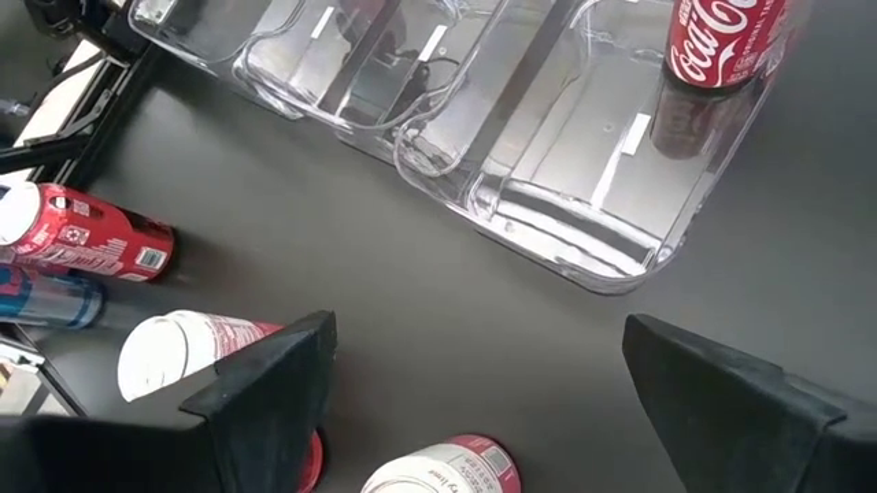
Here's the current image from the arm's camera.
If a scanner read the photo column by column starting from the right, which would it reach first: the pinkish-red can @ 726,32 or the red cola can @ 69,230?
The pinkish-red can.
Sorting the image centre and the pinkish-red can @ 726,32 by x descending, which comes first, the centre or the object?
The object.
